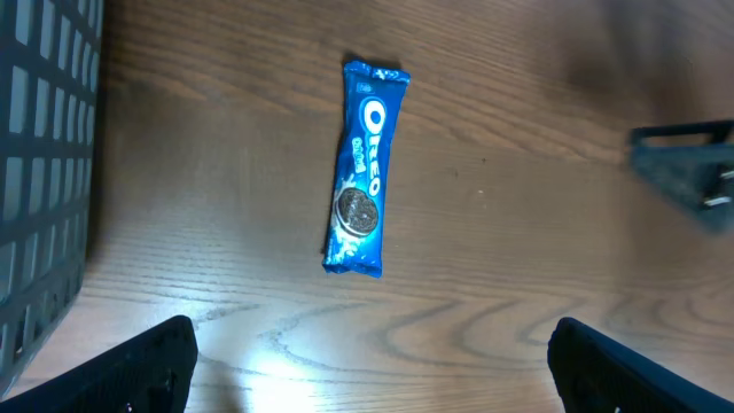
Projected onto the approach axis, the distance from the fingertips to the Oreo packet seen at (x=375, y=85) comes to 0.29 m.
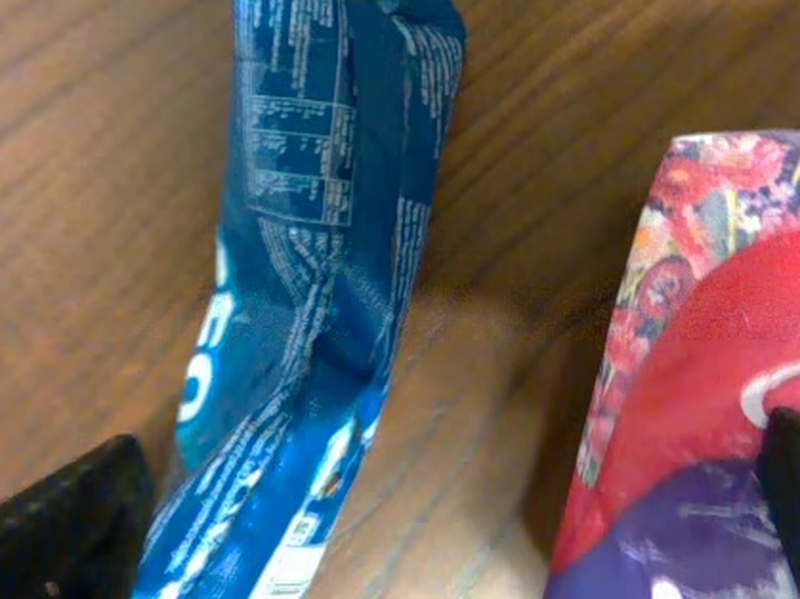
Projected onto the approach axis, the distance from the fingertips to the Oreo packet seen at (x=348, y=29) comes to 0.07 m.
